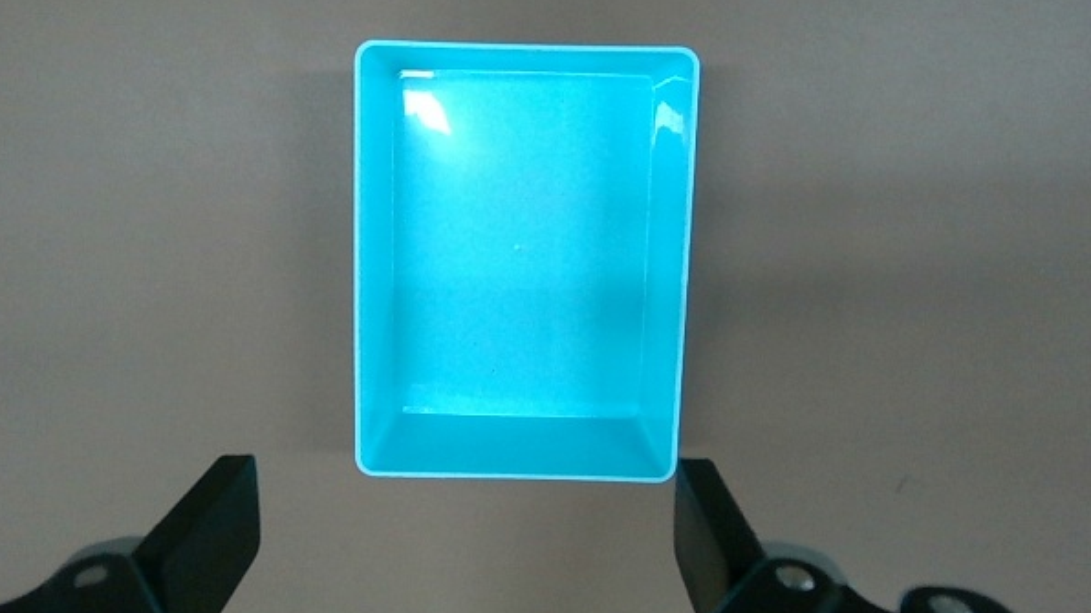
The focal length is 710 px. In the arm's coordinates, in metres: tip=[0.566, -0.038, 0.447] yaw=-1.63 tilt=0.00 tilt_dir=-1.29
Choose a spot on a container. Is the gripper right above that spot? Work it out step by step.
Container: at (515, 445)
Where the gripper would land: (497, 257)
Offset right in the picture: about 0.013 m
Offset up in the picture: about -0.151 m
Picture right, in the arm's axes = (cos(yaw), sin(yaw)) = (cos(-1.63), sin(-1.63)) = (-0.059, -0.998)
Picture up, in the arm's axes = (-sin(yaw), cos(yaw)) = (0.998, -0.059)
Move = offset right * picture right + offset up * picture up = 0.013 * (-0.059, -0.998) + (-0.151) * (0.998, -0.059) = (-0.151, -0.004) m
New position = tip + move = (0.566, -0.038) + (-0.151, -0.004) = (0.415, -0.042) m
Length of the move = sqrt((-0.151)^2 + (-0.004)^2) = 0.151 m
Lined up (within 0.02 m)? 0.151 >= 0.02, so no
